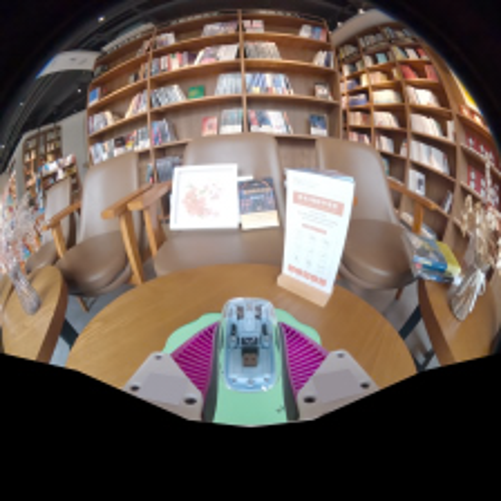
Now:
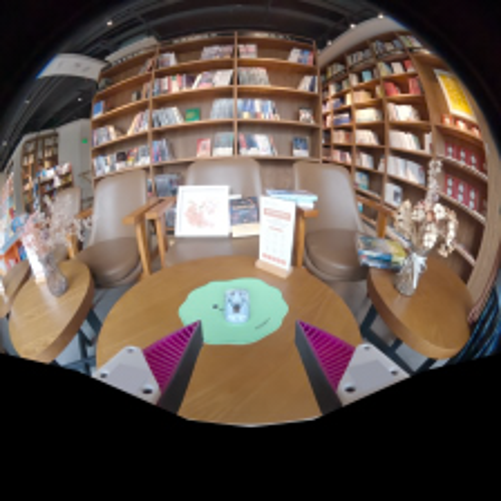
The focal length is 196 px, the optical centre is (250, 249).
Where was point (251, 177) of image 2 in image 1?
[265, 154]
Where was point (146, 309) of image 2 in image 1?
[112, 356]
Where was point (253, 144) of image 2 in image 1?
[266, 121]
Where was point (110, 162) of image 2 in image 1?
[108, 148]
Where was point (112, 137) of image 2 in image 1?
[110, 122]
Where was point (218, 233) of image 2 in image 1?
[224, 225]
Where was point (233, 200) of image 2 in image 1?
[243, 182]
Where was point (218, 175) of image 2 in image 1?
[223, 152]
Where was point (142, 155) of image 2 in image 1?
[141, 138]
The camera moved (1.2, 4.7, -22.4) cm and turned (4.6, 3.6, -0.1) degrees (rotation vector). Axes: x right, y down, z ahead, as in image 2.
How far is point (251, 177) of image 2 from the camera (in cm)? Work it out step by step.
In image 1: (265, 154)
Lens distortion: too large to triangulate
Estimated depth ~ 109.9 cm
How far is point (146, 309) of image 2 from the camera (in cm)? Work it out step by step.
In image 1: (112, 356)
Lens distortion: too large to triangulate
Estimated depth ~ 41.8 cm
